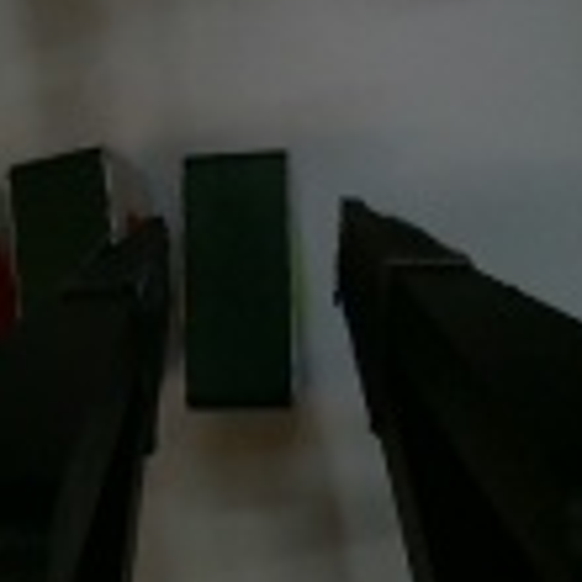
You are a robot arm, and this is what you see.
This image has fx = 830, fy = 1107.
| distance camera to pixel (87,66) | 7.8 inches |
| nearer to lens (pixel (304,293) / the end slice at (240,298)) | The end slice at (240,298) |
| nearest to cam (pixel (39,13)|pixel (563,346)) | Pixel (563,346) |
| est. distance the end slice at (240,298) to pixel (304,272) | 1.4 inches |
